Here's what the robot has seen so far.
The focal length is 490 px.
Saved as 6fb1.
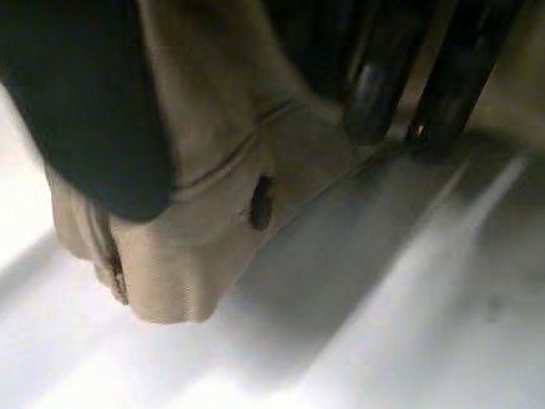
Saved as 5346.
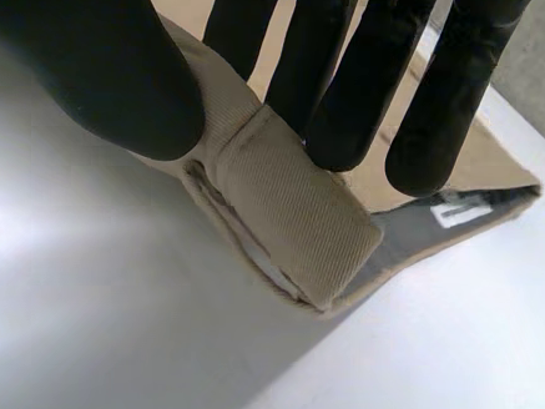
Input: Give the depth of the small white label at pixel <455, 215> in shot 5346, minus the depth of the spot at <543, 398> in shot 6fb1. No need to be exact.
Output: 6 inches
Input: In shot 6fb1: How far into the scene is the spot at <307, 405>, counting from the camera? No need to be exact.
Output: 9 inches
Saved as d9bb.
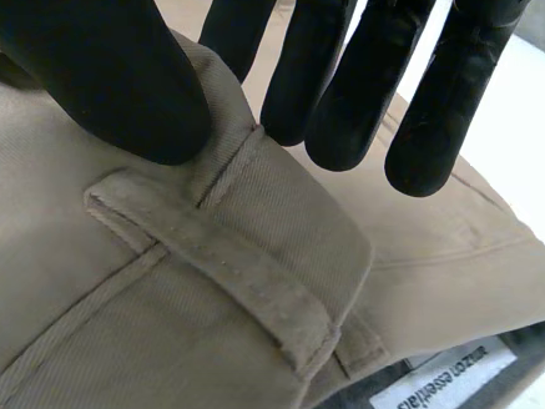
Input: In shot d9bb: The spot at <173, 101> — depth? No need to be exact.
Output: 3 inches
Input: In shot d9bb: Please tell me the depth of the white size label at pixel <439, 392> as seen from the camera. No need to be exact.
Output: 7 inches
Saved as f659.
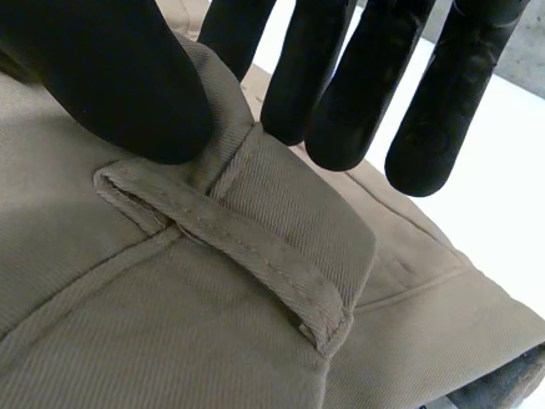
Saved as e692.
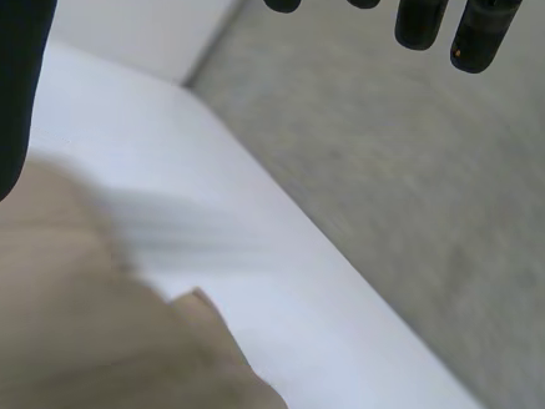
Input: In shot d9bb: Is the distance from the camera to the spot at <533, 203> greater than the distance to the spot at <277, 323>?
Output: yes
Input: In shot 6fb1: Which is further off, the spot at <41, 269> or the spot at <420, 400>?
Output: the spot at <41, 269>
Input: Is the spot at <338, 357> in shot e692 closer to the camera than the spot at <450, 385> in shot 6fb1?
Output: no
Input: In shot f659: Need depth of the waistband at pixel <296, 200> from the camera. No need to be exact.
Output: 4 inches
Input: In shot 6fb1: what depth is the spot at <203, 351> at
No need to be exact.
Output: 10 inches
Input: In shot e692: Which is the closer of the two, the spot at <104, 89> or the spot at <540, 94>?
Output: the spot at <540, 94>
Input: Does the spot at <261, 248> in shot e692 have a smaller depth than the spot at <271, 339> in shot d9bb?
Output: no
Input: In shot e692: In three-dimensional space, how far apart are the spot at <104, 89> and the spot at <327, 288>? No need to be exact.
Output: 16 inches
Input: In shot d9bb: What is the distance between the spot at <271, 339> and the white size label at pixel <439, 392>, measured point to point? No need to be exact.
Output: 4 inches
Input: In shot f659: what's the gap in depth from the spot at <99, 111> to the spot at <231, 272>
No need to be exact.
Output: 1 inch
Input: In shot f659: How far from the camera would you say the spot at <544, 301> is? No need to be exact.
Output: 9 inches
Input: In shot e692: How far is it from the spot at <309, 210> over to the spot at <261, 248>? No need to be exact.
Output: 9 inches
